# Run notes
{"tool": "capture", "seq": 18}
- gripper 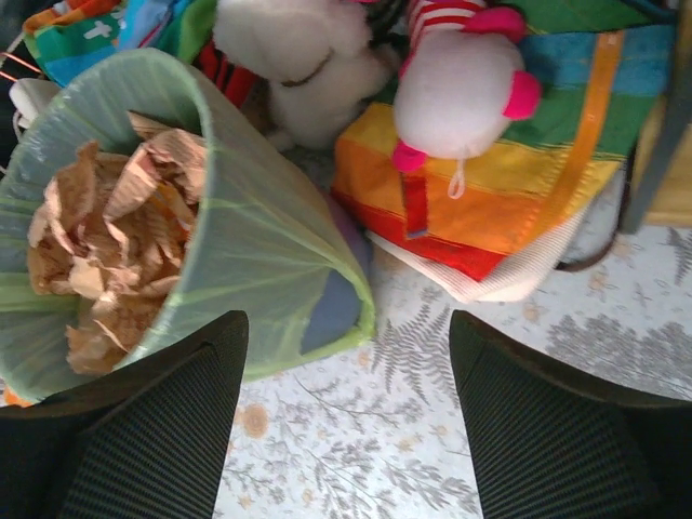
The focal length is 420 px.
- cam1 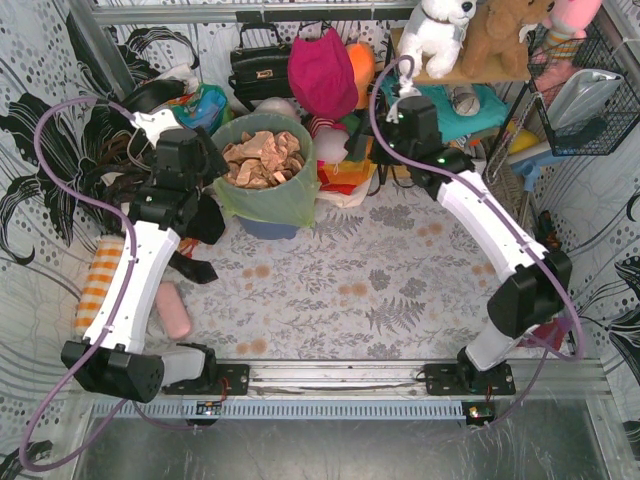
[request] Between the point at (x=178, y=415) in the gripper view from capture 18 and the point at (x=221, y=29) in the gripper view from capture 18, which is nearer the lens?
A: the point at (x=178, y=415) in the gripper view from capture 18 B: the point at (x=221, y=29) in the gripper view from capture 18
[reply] A
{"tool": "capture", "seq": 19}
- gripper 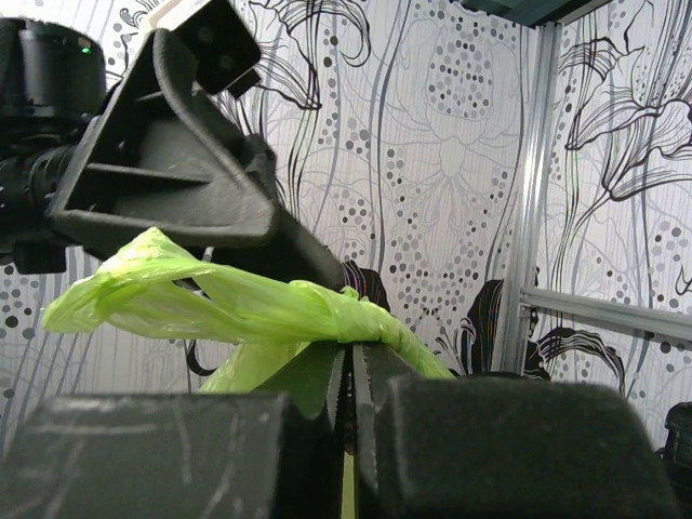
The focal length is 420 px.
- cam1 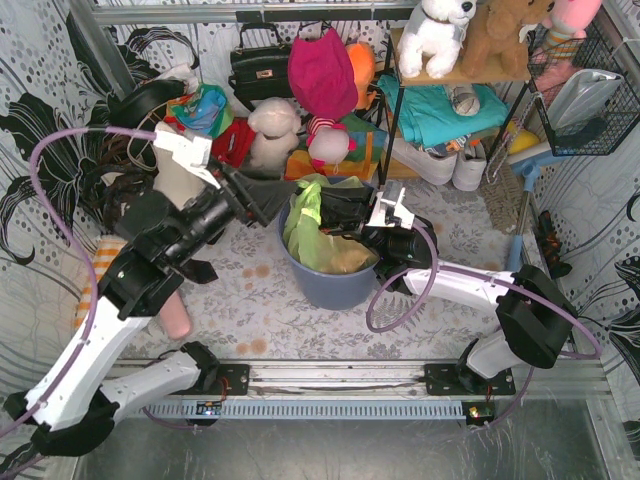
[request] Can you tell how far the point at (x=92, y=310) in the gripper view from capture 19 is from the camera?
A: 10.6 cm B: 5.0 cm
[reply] A
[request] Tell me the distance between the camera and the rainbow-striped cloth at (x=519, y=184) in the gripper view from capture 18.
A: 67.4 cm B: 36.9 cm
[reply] B
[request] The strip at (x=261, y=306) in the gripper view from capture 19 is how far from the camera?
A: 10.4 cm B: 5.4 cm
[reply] A
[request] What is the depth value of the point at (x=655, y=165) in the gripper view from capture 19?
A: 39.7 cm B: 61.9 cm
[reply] B
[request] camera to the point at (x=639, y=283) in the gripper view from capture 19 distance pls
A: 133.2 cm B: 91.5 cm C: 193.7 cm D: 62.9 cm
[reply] D
